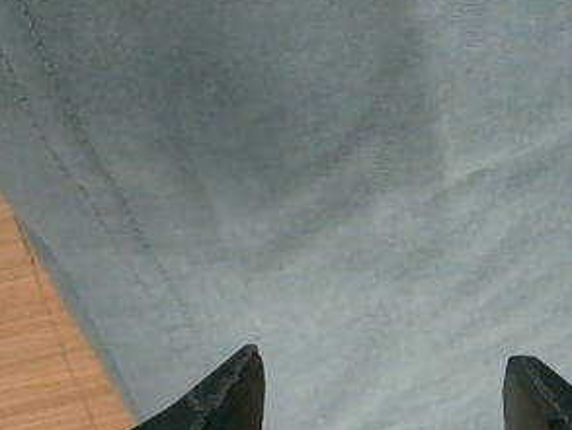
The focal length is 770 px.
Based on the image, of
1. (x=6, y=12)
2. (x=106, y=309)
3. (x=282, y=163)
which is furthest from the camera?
(x=106, y=309)

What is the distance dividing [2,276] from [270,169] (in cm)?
6.7

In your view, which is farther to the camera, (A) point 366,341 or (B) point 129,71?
(A) point 366,341

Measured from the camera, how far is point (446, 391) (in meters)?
0.221

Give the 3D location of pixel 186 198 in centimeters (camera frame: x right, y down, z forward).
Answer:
(-2.2, -0.3, 17.8)

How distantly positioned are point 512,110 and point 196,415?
0.330 ft

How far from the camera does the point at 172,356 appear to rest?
206 millimetres

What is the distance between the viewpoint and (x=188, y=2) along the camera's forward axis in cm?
15.2

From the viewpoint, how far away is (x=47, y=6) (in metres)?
0.152

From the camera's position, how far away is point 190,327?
0.656ft

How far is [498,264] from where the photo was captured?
0.194 metres

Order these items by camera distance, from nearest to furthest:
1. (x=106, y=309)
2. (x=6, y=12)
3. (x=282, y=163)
(x=6, y=12)
(x=282, y=163)
(x=106, y=309)

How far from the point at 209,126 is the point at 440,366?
0.322ft

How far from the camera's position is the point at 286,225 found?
0.601 ft

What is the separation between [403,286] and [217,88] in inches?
2.78

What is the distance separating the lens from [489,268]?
0.195m

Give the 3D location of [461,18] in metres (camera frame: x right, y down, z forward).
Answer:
(0.036, -0.040, 0.156)

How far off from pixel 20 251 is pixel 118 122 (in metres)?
0.041

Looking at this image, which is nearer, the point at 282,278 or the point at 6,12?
the point at 6,12

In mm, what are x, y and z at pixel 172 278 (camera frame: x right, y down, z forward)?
(-27, 16, 190)

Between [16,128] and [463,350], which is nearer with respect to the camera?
[16,128]

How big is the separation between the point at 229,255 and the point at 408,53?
0.064m

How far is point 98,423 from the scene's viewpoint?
0.219 metres
